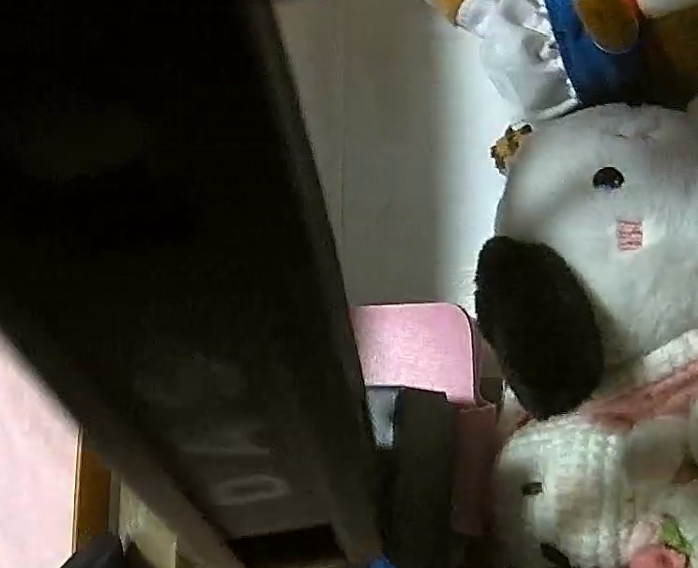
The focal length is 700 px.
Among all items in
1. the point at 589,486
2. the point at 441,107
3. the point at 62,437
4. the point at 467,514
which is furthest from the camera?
the point at 62,437

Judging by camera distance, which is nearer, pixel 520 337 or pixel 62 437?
pixel 520 337

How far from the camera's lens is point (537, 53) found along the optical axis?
0.184 m

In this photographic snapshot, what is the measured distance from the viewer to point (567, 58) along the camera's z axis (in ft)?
0.565

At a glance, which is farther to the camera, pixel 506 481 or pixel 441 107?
pixel 441 107

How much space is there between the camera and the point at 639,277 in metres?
0.137

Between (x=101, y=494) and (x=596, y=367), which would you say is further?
(x=101, y=494)

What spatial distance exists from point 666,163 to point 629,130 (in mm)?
13

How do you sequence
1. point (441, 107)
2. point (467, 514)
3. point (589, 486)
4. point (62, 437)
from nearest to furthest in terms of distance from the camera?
point (589, 486) < point (467, 514) < point (441, 107) < point (62, 437)

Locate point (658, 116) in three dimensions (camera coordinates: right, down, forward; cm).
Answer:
(7.0, -3.9, 14.5)

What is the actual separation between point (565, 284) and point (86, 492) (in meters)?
0.138

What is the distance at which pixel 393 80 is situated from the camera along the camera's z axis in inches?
10.39

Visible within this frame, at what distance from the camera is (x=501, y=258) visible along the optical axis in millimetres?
154

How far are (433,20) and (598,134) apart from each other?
12.9cm

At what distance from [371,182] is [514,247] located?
0.384ft

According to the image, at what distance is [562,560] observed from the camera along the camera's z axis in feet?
0.481

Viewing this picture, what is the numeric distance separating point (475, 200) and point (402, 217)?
0.095 feet

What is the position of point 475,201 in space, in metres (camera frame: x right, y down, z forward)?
(0.043, -0.028, 0.236)

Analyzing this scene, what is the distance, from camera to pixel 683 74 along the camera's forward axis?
156mm

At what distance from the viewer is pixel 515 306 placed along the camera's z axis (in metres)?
0.149

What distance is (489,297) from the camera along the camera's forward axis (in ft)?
0.507

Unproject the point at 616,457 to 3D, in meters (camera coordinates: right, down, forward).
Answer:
(0.058, 0.035, 0.138)

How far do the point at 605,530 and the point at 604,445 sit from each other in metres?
0.018
